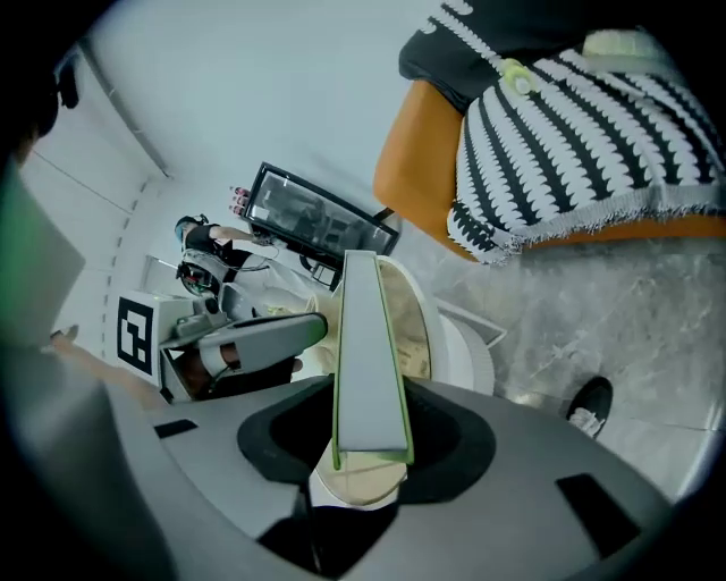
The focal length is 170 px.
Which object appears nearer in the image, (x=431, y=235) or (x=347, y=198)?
(x=431, y=235)

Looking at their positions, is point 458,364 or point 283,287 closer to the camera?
point 458,364

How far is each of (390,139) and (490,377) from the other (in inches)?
26.49

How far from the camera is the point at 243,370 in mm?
112

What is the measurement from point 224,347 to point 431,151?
0.503m

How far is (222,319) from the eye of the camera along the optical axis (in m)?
0.152

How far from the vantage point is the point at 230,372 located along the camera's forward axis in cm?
10.9

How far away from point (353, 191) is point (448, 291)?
3.614 feet

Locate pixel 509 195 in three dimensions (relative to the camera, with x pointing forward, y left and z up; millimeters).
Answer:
(227, -250, 170)

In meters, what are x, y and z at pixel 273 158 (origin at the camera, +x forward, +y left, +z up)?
(1.029, 0.718, 1.031)

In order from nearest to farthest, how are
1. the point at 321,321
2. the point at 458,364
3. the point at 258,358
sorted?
the point at 258,358 < the point at 321,321 < the point at 458,364

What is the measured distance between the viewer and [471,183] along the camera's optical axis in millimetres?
297

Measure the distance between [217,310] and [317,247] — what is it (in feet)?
3.407

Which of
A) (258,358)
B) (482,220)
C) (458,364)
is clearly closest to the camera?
(258,358)

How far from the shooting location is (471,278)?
64.1cm

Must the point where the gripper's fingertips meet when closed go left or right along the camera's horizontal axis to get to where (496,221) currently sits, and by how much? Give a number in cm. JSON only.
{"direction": "right", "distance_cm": 25.2}

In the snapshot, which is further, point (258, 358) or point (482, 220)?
point (482, 220)

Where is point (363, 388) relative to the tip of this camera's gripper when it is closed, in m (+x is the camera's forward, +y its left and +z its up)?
(-0.020, -0.005, 0.001)

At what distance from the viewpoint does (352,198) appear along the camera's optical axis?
1.384 meters

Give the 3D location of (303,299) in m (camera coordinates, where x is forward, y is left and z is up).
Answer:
(1.232, 0.474, -0.051)

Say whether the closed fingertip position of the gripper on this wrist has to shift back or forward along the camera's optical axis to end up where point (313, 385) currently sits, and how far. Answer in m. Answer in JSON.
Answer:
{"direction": "back", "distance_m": 0.019}

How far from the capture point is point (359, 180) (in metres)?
1.154

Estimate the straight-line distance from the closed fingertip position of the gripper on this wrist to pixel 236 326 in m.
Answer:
0.128

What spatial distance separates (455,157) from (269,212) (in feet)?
3.450

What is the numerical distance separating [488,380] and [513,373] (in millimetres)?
126

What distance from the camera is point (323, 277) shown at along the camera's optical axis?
2.004 meters

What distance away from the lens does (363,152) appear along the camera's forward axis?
886 millimetres
